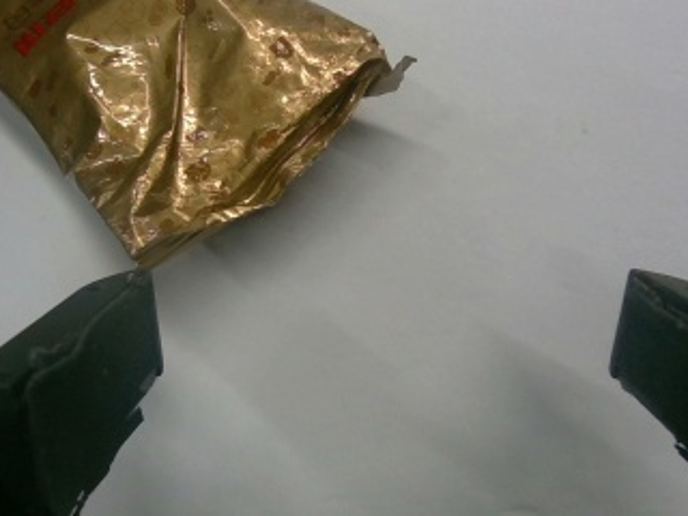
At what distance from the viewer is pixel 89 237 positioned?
0.141 metres

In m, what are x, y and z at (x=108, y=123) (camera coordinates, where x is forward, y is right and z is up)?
(0.115, -0.058, 0.033)

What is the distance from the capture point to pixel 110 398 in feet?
0.228

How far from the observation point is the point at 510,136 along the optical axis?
0.148m

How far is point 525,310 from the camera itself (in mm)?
124

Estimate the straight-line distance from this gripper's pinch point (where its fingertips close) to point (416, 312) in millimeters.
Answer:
18

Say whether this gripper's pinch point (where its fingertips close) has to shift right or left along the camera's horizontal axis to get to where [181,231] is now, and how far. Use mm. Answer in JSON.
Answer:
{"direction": "left", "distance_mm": 45}

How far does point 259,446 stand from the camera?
0.369ft

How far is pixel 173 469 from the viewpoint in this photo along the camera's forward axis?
0.365 ft

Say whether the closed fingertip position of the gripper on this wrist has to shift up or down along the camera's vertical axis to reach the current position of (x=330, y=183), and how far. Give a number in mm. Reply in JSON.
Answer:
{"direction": "up", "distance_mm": 29}

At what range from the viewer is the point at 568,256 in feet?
0.426

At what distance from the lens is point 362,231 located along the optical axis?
0.136m

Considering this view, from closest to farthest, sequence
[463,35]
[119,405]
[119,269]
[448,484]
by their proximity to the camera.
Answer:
[119,405], [448,484], [119,269], [463,35]

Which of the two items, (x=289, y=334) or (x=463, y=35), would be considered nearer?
(x=289, y=334)

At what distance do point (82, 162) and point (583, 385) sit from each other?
135 millimetres

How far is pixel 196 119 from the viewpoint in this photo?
0.115 meters

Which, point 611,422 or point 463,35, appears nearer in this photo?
point 611,422

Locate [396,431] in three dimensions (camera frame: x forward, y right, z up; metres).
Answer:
(0.112, 0.013, -0.042)

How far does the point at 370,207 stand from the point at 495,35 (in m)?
0.086

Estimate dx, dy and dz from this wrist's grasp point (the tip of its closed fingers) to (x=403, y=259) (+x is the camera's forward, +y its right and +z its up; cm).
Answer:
(1.9, 0.8, 0.6)

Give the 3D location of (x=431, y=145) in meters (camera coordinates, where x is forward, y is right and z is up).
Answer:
(0.148, 0.028, 0.036)

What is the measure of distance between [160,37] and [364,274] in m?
0.083

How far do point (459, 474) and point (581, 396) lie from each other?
0.118 feet

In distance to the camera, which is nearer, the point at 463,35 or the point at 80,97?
the point at 80,97

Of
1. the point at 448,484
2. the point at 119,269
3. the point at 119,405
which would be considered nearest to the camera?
the point at 119,405

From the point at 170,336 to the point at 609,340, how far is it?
0.378 ft

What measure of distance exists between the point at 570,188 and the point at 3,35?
6.87 inches
